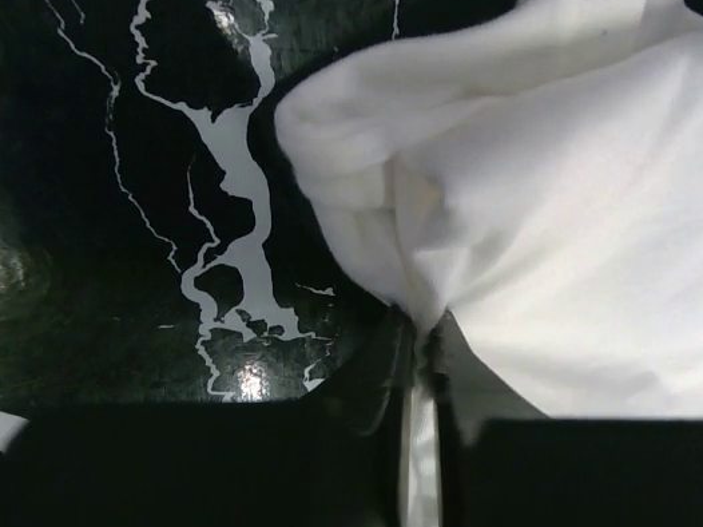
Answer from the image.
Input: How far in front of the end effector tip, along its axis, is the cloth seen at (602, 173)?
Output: 0.8 in
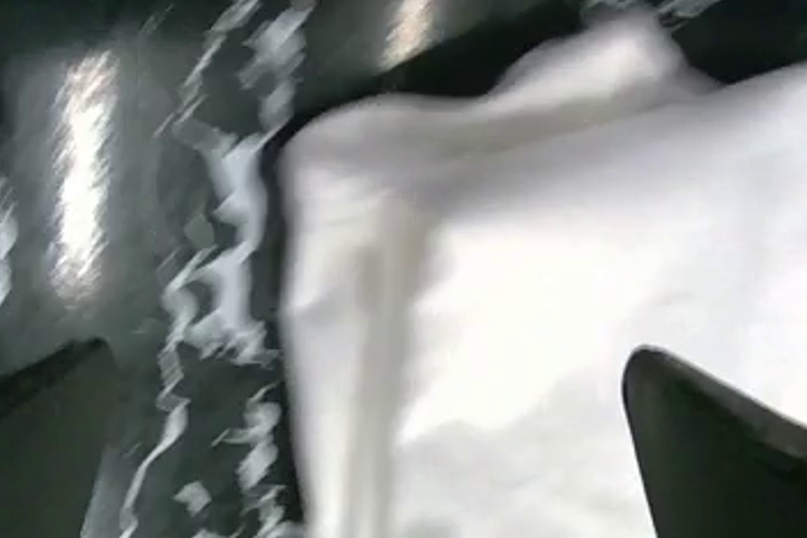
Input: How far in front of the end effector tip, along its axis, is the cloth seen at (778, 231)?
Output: 3.7 in
